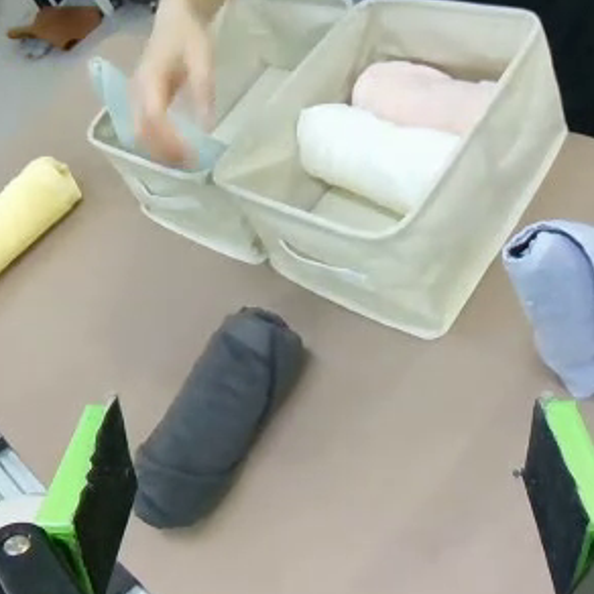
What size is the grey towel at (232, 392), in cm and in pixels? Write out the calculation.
True size: about 20.8 cm
Endpoints: (148, 521), (280, 320)
Apparent size = sqrt((280 - 148)^2 + (521 - 320)^2) = 240 px
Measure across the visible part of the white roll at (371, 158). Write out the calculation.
True size: about 7.5 cm
Endpoints: (361, 197), (382, 120)
Apparent size = sqrt((382 - 361)^2 + (197 - 120)^2) = 80 px
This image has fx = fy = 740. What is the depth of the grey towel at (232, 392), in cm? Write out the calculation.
Distance from the camera = focal length * true size / apparent size = 740 * 20.8 / 240 = 64.1 cm
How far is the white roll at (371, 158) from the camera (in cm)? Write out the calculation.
Distance from the camera = focal length * true size / apparent size = 740 * 7.5 / 80 = 69.4 cm
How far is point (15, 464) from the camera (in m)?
0.920
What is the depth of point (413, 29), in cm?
75.2
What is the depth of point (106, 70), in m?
0.761
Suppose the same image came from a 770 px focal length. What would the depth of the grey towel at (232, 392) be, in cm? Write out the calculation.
Distance from the camera = focal length * true size / apparent size = 770 * 20.8 / 240 = 66.7 cm
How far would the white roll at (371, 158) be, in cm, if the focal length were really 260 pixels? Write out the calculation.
Distance from the camera = focal length * true size / apparent size = 260 * 7.5 / 80 = 24.4 cm
